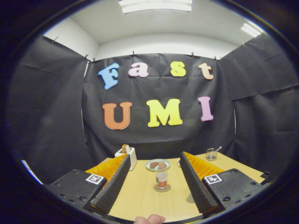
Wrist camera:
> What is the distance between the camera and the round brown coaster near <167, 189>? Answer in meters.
0.394
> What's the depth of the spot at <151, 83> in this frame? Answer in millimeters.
1078
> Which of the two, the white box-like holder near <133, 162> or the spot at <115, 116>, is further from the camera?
spot at <115, 116>
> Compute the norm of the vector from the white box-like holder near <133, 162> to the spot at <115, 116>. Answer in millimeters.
542
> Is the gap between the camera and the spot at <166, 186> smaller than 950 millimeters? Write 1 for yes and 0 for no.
1
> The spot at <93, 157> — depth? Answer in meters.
0.915
